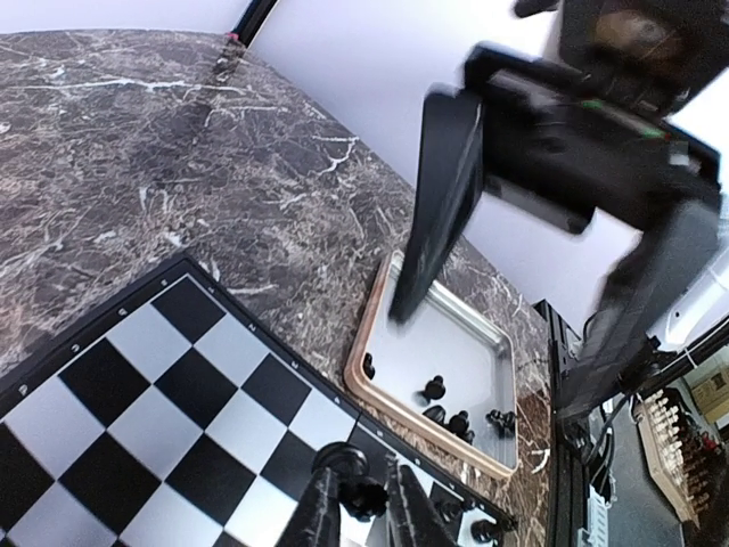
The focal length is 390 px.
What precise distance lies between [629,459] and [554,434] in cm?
25.2

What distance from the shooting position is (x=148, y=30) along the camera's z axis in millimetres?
401

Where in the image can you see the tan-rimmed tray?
(370,343)

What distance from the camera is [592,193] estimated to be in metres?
0.113

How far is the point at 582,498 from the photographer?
0.324 metres

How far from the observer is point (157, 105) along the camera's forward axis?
31.4 cm

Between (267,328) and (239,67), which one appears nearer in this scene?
(267,328)

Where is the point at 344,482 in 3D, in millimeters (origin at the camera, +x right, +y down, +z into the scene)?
(-2, 47, 80)

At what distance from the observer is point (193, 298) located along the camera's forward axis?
20.0cm

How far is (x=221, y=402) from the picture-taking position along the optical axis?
0.566 ft

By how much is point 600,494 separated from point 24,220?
1.951ft

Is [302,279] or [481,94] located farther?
[302,279]

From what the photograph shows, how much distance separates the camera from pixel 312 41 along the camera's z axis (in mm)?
595

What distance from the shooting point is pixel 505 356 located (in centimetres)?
38.7

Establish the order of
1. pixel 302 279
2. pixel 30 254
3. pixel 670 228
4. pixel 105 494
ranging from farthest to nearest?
pixel 302 279 → pixel 30 254 → pixel 105 494 → pixel 670 228

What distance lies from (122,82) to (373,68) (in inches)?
16.07

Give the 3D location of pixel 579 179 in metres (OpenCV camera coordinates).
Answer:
(0.074, -0.032, 0.112)

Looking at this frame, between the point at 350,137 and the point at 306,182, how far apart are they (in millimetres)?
194
